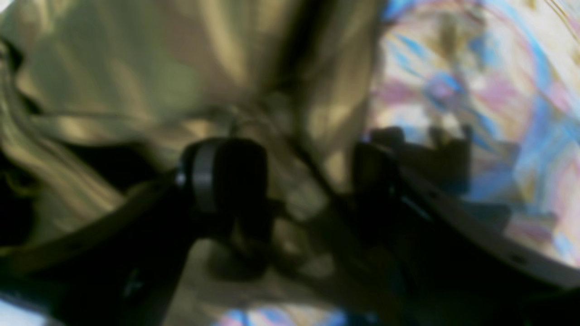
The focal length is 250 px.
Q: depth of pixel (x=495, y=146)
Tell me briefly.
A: Its depth is about 4.0 inches.
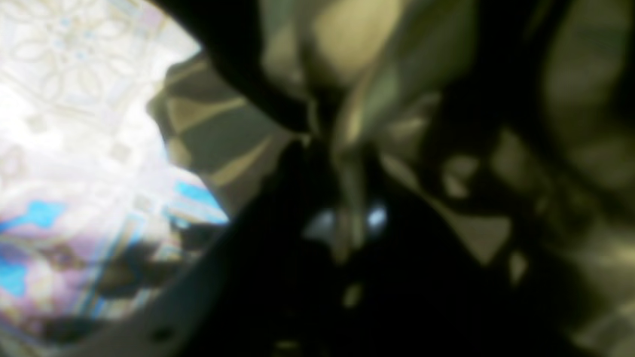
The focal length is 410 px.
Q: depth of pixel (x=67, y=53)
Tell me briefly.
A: Its depth is about 6.3 inches.
